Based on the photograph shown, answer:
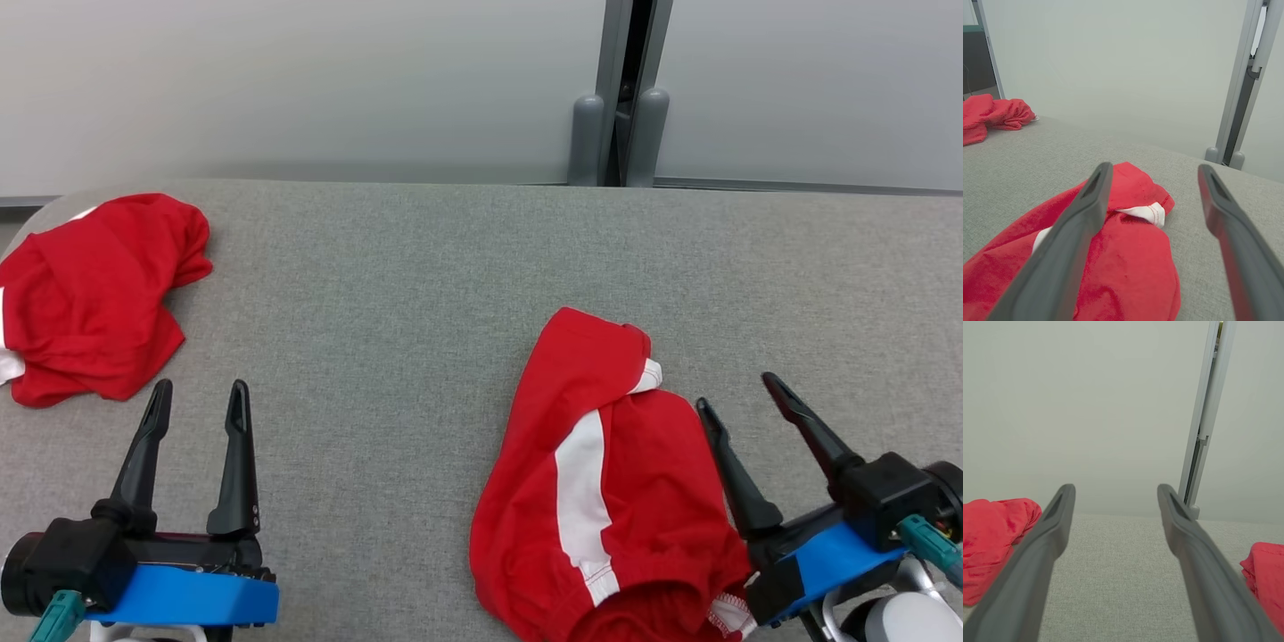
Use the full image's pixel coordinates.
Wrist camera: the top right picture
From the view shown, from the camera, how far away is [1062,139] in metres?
0.46

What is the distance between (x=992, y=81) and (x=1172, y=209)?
2199mm

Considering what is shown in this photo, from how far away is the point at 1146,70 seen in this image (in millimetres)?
682

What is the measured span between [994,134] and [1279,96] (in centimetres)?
68.5

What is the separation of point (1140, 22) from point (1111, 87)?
22.9 centimetres

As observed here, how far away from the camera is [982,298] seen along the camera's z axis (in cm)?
18.4

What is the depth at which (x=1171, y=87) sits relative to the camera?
661 mm

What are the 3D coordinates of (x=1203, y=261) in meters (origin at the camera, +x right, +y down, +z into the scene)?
(0.080, 0.102, 0.210)

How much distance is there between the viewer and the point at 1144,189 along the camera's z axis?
22.1 cm

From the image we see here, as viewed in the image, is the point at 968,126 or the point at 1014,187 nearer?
the point at 1014,187

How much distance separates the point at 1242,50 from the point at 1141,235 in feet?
1.87

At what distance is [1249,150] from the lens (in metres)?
0.63

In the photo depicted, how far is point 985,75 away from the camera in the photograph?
6.386ft

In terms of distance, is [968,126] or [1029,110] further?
[1029,110]

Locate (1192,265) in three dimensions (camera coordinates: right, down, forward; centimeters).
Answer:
(6.8, 10.4, 20.7)

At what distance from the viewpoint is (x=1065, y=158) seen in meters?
0.39

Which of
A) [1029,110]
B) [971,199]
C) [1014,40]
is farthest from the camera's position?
[1014,40]
